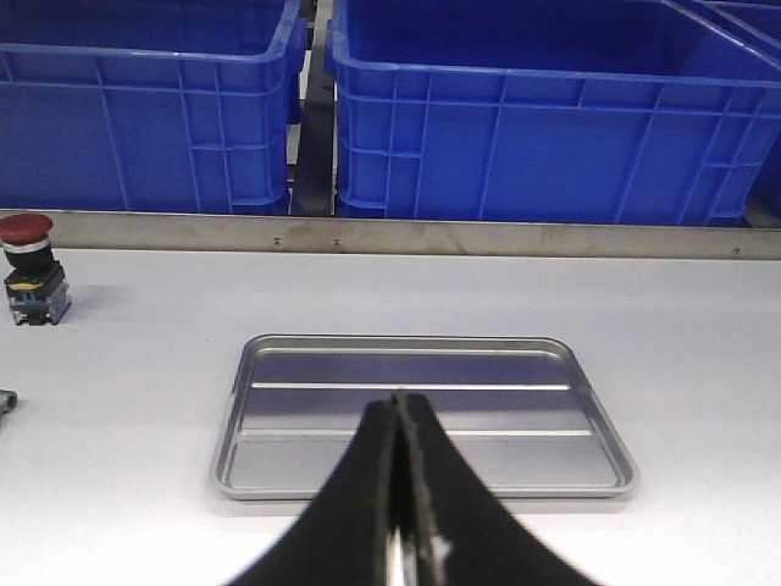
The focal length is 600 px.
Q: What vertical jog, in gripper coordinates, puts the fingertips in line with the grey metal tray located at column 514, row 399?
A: The TCP, moving up or down in the gripper's frame to center on the grey metal tray located at column 514, row 399, needs to go 5.7 in down.
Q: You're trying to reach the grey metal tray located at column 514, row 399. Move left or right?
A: For the grey metal tray located at column 514, row 399, it's right.
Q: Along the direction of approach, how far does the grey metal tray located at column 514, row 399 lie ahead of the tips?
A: Looks like 9.8 in.
